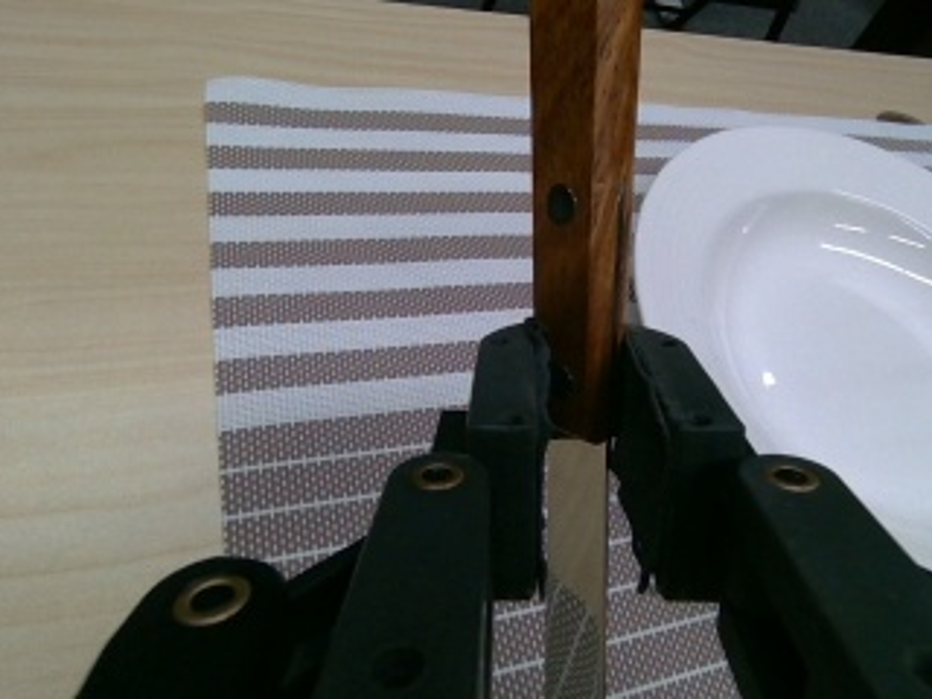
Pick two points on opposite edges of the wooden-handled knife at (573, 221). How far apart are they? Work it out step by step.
Real span ≈ 1.4 cm
Opposite edges: (534, 221), (630, 221)
Span in the image = 630 - 534 = 96 px
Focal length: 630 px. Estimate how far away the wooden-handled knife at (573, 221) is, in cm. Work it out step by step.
Depth = focal length × real span / span in the image = 630 × 1.4 / 96 = 9.2 cm
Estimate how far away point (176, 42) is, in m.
0.251
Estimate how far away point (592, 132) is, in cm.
8.3
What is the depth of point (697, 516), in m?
0.078
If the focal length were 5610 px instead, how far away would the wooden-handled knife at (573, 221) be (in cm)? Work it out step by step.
Depth = focal length × real span / span in the image = 5610 × 1.4 / 96 = 81.8 cm
